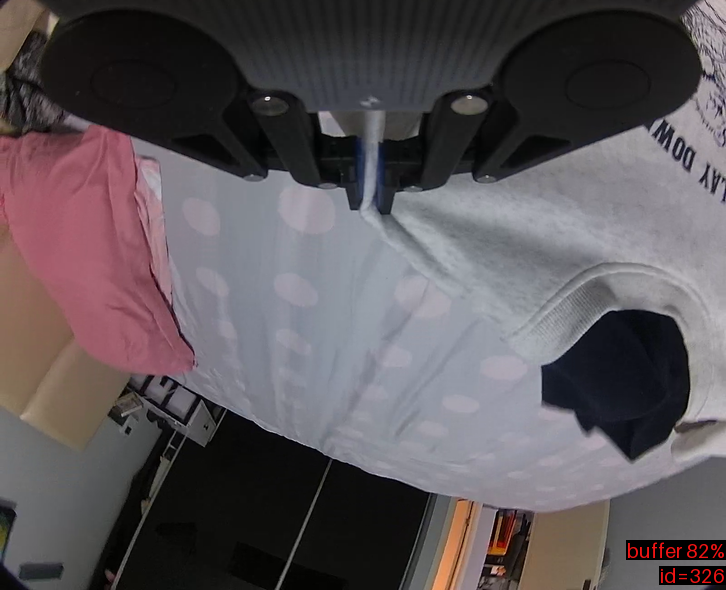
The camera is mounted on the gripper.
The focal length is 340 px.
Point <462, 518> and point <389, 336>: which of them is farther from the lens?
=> Point <462, 518>
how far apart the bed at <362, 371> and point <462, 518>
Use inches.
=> 125.3 inches
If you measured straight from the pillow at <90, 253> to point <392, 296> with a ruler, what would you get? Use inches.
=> 20.8 inches
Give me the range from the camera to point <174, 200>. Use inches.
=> 17.9 inches
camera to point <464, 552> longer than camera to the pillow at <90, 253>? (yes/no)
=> Yes
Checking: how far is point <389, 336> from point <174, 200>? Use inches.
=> 15.6 inches
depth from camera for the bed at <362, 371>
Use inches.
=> 23.9 inches
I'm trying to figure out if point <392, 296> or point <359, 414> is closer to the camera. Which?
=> Point <392, 296>
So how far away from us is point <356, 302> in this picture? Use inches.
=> 18.8 inches
